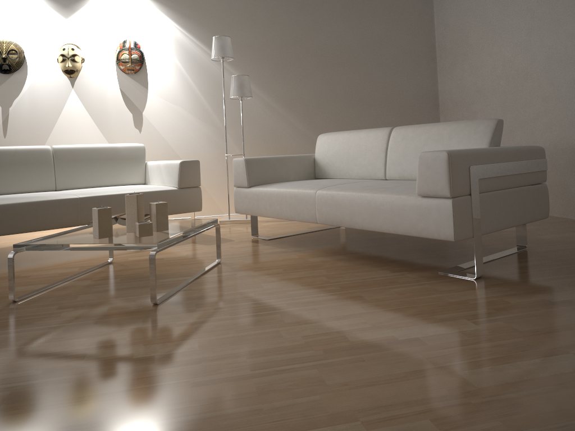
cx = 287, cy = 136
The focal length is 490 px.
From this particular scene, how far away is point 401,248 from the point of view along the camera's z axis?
2.93m

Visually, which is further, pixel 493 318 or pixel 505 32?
pixel 505 32

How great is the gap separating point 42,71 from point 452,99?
4.09 metres

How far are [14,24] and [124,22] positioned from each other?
97cm

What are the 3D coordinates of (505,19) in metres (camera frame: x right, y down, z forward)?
(1.93, -1.04, 4.37)

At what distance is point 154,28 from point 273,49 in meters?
1.19

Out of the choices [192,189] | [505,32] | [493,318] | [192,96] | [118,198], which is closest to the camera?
[493,318]

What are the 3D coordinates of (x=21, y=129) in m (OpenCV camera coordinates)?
(-2.45, -0.07, 4.51)

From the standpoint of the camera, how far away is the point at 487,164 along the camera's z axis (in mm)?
2273

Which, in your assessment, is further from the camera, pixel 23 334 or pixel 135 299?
pixel 135 299

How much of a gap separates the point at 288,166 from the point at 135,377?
230 cm

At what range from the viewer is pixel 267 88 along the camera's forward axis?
5049 mm

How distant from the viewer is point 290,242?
3277 mm

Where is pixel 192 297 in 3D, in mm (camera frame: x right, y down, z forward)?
(-407, 689, 2114)

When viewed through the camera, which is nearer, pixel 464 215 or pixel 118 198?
pixel 464 215

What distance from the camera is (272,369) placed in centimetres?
137

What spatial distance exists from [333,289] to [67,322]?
3.50 ft

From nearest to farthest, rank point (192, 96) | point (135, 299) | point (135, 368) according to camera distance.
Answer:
1. point (135, 368)
2. point (135, 299)
3. point (192, 96)

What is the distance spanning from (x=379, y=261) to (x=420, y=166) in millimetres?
661

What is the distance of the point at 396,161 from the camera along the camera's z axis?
3.11 m

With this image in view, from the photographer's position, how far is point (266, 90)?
199 inches

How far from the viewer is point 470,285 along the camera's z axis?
2.10 metres

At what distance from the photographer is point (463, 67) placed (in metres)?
5.01
